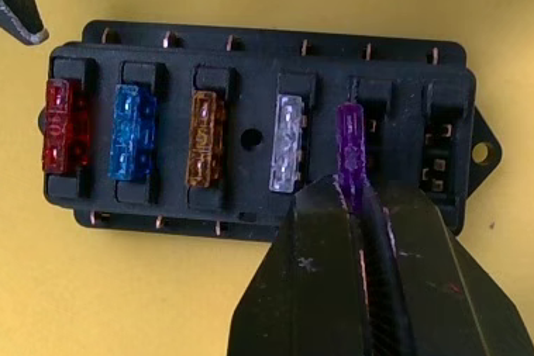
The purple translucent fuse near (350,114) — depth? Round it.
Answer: 4 inches
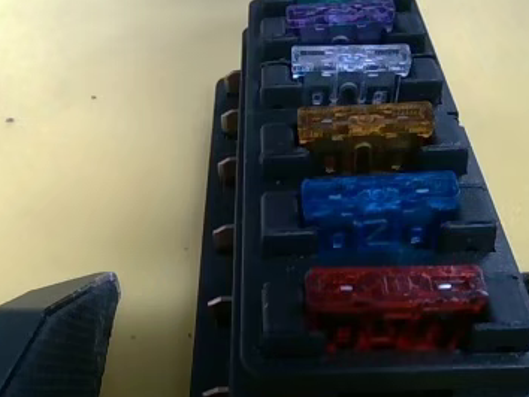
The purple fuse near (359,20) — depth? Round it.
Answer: 5 inches
